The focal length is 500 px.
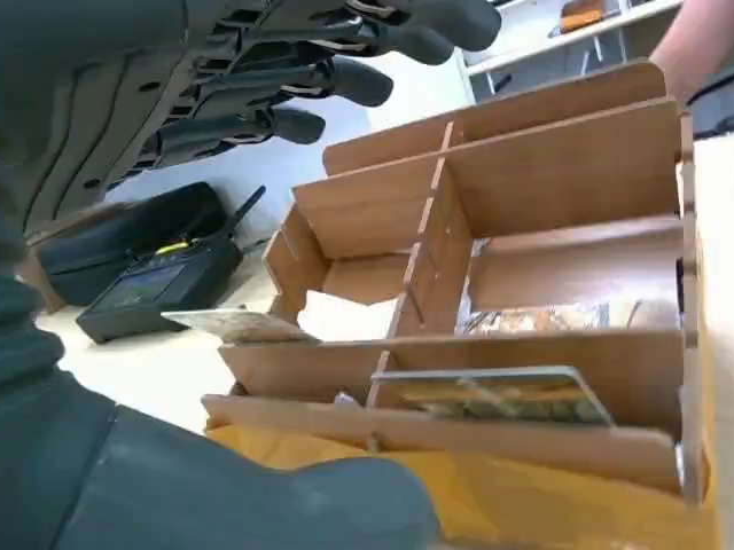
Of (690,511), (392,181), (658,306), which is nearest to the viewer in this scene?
(690,511)

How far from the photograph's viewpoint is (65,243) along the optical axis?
70.6 cm

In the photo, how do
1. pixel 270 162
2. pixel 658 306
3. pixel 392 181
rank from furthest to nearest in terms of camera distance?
1. pixel 270 162
2. pixel 392 181
3. pixel 658 306

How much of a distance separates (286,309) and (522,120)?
15.8 centimetres

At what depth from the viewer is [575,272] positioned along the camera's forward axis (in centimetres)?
21.6

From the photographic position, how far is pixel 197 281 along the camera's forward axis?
1.768 ft

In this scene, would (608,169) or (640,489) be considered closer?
(640,489)

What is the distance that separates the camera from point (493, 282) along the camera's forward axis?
235 millimetres

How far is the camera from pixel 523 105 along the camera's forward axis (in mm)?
233

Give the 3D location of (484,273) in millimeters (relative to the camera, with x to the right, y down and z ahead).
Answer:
(58, -1, 242)

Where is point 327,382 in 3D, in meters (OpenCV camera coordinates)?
(-0.017, 0.046, 0.210)

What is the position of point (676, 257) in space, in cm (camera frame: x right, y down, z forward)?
(12.8, -0.7, 19.7)

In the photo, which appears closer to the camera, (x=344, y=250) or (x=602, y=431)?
(x=602, y=431)

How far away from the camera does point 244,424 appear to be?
0.717ft

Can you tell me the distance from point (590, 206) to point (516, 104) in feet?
0.198

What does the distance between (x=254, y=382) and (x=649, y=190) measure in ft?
0.651

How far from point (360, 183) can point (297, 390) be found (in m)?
0.111

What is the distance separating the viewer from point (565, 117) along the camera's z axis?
226 mm

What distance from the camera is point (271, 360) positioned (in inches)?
8.72

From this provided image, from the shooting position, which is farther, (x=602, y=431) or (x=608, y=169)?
(x=608, y=169)

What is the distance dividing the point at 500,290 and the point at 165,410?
276mm

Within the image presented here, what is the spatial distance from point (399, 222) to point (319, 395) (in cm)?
10.3

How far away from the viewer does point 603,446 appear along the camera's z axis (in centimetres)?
12.9
